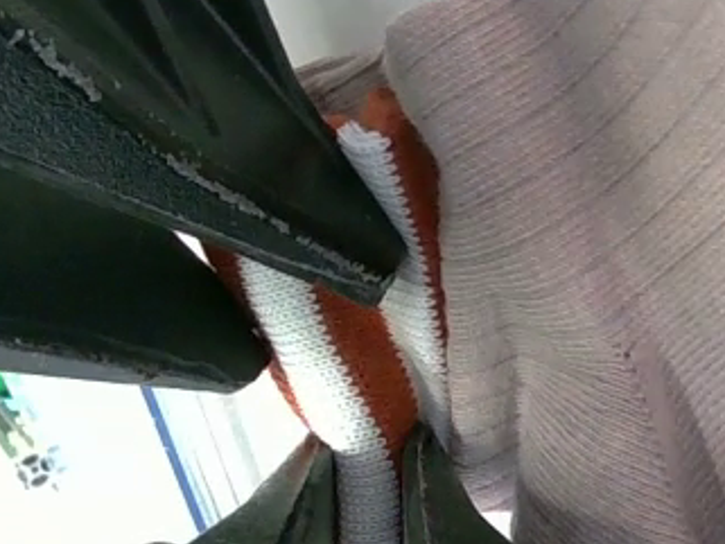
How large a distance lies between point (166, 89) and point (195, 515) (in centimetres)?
28.0

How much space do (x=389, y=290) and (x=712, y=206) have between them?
50 millimetres

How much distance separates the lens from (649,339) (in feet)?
0.358

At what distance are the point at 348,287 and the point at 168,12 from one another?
0.133 feet

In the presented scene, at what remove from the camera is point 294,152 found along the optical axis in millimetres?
115

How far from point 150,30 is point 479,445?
7.8cm

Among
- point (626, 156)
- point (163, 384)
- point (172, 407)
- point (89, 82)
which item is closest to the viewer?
point (89, 82)

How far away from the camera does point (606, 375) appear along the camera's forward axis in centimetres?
11.7

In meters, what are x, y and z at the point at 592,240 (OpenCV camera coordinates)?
(0.029, -0.004, 0.111)

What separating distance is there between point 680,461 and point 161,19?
0.082m

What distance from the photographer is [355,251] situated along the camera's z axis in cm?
11.6

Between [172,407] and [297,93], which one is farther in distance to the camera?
[172,407]

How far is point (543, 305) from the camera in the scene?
0.121 metres

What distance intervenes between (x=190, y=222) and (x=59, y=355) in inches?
1.06

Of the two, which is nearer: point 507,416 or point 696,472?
point 696,472

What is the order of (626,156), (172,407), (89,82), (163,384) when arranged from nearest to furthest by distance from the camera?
(89,82) < (626,156) < (163,384) < (172,407)

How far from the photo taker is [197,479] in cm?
33.5

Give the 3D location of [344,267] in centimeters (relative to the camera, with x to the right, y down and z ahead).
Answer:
(-0.2, 0.0, 11.5)

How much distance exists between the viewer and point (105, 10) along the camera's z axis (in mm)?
97

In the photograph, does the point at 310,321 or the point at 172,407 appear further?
the point at 172,407

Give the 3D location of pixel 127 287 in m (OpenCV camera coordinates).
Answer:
(-0.032, 0.002, 0.123)

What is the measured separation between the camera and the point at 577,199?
0.111 meters

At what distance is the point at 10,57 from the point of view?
75 millimetres
